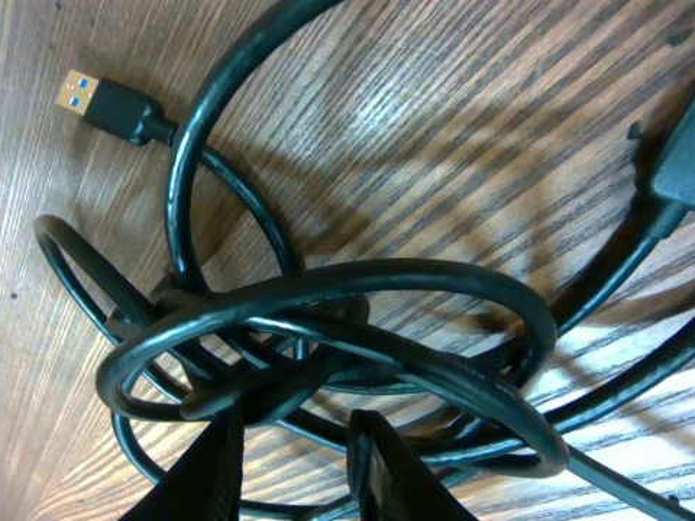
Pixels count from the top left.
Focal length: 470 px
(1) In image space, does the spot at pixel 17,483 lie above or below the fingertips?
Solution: Below
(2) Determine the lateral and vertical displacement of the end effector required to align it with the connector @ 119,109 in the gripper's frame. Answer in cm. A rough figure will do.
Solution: Left: 5 cm, then up: 5 cm
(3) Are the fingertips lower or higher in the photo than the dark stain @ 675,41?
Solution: Lower
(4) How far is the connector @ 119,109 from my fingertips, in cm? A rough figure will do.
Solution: 11 cm
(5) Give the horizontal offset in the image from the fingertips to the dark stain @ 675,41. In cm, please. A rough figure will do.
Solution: Right: 7 cm
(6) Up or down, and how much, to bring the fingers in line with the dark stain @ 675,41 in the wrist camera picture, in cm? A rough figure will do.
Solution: Up: 7 cm
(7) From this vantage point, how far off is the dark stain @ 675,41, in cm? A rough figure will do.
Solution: 8 cm
